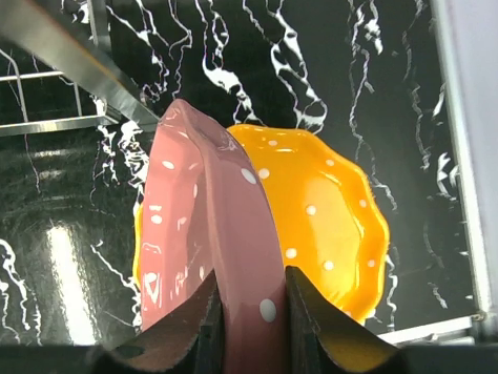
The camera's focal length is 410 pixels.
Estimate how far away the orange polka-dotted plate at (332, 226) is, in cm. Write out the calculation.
Physical size ≈ 15.8 cm
Edge pixels: (287, 129), (366, 316)
Apparent size = √((366 - 287)² + (316 - 129)²) = 203 px
Distance from the camera = focal length × physical size / apparent size = 410 × 15.8 / 203 = 31.9 cm
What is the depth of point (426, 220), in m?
0.34
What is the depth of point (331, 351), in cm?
7.1
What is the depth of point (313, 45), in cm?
33.0
